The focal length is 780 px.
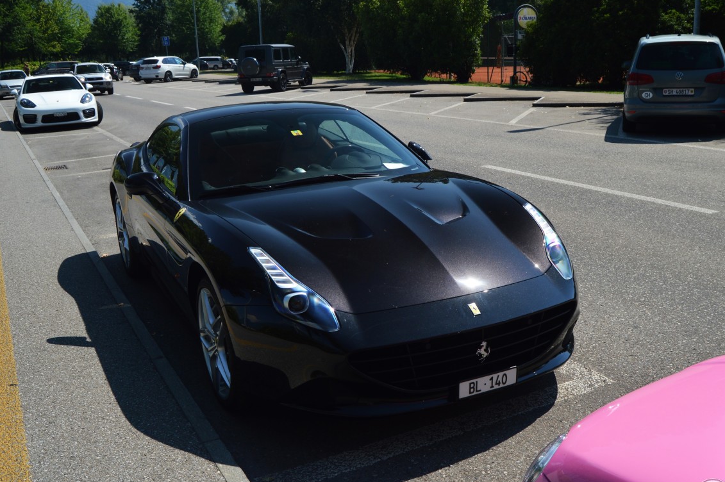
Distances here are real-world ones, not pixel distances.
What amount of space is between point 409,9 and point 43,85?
62.0 feet

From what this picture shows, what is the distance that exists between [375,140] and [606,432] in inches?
136

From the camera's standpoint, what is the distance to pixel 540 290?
3.57 meters

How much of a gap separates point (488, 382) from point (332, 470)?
0.77 meters

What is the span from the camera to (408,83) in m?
35.0

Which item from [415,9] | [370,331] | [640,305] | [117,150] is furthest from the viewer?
[415,9]

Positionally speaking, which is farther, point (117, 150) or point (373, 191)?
point (117, 150)

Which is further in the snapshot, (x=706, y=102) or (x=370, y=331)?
(x=706, y=102)

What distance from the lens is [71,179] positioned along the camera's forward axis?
12446 millimetres

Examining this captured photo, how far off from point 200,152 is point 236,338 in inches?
66.2

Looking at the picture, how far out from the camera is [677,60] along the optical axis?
13.5 meters

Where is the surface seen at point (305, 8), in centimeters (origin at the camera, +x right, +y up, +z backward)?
(-347, 1419, -4743)

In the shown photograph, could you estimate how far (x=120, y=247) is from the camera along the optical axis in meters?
6.84

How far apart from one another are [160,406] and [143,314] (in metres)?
1.58

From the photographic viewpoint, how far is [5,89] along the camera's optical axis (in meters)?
42.7

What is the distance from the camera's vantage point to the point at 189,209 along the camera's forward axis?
4438 millimetres

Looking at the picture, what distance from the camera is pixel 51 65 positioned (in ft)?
184

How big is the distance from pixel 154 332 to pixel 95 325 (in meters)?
0.51

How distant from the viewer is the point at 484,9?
113 feet

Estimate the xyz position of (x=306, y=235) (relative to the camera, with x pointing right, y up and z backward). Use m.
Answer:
(-0.28, 0.03, -3.83)

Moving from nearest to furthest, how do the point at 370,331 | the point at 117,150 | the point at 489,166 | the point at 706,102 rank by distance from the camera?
the point at 370,331, the point at 489,166, the point at 706,102, the point at 117,150

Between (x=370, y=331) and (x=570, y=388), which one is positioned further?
(x=570, y=388)

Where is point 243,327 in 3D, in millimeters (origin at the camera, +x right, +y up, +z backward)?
(-531, -390, -3485)
